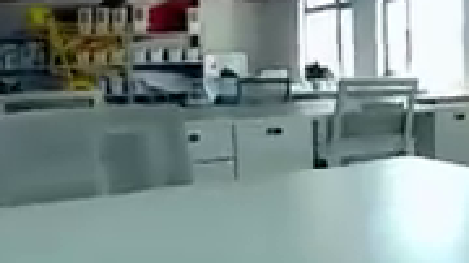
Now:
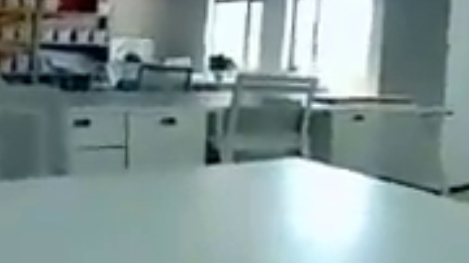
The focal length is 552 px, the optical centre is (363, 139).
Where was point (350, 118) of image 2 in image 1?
[452, 117]
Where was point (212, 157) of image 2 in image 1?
[320, 162]
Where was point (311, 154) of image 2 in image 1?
[418, 154]
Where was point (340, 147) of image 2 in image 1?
[443, 146]
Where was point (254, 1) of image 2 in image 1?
[343, 8]
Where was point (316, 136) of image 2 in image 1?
[420, 137]
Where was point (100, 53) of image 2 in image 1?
[194, 70]
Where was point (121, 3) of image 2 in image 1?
[210, 21]
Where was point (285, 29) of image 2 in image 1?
[377, 34]
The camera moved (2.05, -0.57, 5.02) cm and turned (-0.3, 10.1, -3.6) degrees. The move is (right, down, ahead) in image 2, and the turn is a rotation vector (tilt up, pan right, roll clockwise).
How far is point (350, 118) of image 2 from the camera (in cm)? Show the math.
Same point in image 1: (452, 117)
Lens distortion: small
Corrected for the turn = (452, 117) rotated by (0.3, -10.1, 3.6) degrees = (355, 117)
Disparity in x = 355 - 350 = 5 px, too small to triangulate
Estimated depth ≈ 304.2 cm
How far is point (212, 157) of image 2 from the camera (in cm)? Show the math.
Same point in image 1: (320, 162)
Lens distortion: small
Corrected for the turn = (320, 162) rotated by (0.3, -10.1, 3.6) degrees = (218, 154)
Disparity in x = 218 - 212 = 6 px, too small to triangulate
Estimated depth ≈ 259.9 cm
